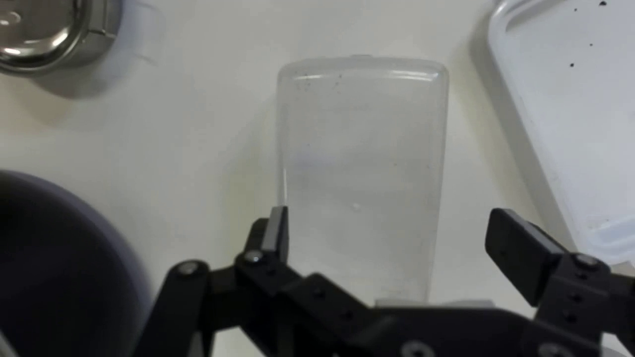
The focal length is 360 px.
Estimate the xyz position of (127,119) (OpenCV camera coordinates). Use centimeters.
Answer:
(-13.1, -4.1, 24.9)

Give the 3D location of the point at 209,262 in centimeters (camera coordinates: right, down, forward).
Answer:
(-8.1, 6.1, 27.2)

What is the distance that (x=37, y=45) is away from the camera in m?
0.210

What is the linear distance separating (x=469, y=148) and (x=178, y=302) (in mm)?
192

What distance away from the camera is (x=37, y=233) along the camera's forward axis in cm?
24.3

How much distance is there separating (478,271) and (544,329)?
0.181 metres

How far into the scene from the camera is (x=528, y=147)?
0.699 feet

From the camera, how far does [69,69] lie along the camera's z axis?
24.3cm

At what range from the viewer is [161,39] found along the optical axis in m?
0.232

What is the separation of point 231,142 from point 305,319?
17.6 cm

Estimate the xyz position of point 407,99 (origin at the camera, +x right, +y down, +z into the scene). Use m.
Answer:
(0.047, -0.043, 0.195)

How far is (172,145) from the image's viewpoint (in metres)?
0.250

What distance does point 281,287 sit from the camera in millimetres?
98

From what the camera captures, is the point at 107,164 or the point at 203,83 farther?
the point at 107,164

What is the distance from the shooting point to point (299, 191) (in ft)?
0.683

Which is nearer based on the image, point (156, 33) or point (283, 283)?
point (283, 283)

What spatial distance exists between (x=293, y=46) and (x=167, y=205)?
0.468ft

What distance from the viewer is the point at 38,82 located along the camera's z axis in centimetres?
25.0

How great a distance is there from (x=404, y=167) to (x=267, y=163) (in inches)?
3.65

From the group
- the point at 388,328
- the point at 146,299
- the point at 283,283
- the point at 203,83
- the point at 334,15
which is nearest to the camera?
the point at 388,328

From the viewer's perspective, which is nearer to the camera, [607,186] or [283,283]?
[283,283]

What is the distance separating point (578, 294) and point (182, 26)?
0.783 ft

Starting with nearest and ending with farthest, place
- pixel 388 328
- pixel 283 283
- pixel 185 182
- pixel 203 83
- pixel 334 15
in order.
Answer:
pixel 388 328 → pixel 283 283 → pixel 334 15 → pixel 203 83 → pixel 185 182
